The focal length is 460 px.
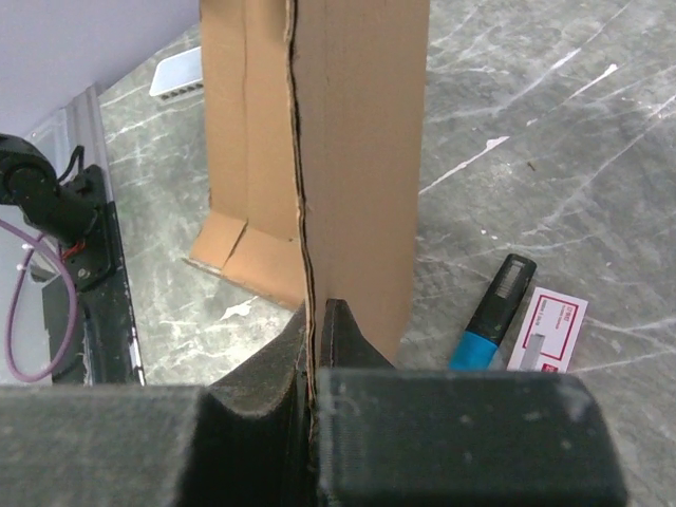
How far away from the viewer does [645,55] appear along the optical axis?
397 millimetres

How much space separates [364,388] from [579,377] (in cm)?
34.0

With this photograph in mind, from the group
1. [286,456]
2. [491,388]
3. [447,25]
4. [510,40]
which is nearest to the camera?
[491,388]

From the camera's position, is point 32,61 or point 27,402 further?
point 32,61

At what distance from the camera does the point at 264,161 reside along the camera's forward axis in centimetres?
45.1

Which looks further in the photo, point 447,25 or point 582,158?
point 447,25

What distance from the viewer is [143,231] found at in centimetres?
56.9

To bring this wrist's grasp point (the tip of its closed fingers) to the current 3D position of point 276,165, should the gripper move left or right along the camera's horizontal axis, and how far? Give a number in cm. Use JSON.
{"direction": "left", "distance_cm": 5.7}

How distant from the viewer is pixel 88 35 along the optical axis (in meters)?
0.70

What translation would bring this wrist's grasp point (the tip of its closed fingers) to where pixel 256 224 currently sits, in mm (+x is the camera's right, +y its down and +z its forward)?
(-84, -49, 340)

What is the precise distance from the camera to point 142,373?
18.86 inches

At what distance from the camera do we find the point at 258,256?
475 millimetres

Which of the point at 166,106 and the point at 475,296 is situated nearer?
the point at 475,296

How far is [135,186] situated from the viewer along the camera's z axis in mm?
612

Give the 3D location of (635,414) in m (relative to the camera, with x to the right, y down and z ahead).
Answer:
(0.197, 0.107, 0.298)

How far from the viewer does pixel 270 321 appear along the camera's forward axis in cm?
44.1

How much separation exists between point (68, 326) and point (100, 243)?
0.11 metres

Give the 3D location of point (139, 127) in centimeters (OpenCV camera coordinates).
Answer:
(-28.7, -18.3, 66.5)

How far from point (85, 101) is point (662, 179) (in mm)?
803

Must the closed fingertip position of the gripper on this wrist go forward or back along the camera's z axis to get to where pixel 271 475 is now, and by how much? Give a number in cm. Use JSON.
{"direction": "back", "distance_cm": 9.2}

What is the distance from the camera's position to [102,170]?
2.143ft

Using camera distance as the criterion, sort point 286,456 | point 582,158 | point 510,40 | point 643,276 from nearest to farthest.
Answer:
point 286,456 < point 643,276 < point 582,158 < point 510,40

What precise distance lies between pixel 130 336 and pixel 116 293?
6.4 cm

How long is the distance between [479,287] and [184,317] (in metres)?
0.30

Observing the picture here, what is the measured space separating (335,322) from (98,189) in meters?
0.61

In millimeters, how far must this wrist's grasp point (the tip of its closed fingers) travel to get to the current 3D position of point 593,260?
281

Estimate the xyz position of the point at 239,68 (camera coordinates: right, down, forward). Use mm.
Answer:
(-89, -166, 411)
